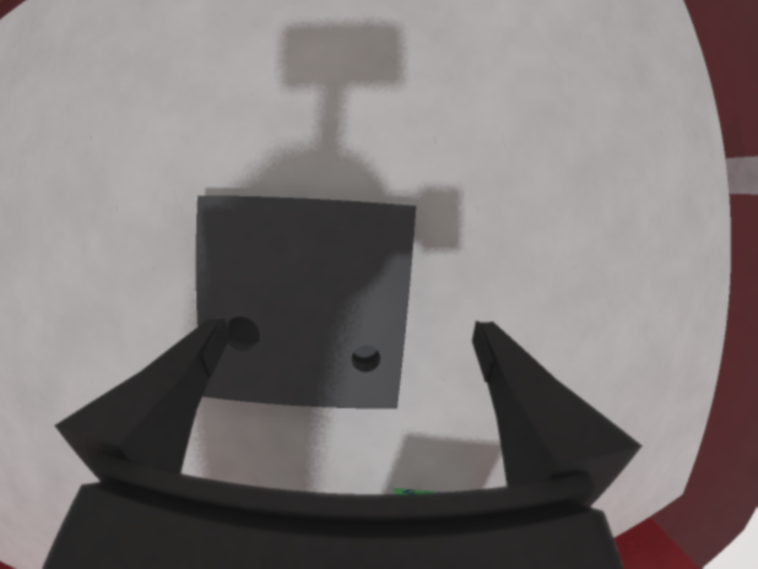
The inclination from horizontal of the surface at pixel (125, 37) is 0 deg.
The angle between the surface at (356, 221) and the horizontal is 0 deg.
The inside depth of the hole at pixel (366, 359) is 14 mm.
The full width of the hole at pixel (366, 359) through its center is 18 mm.
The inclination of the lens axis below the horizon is 77 deg.
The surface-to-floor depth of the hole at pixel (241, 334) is 13 mm.
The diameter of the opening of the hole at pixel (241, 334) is 23 mm.
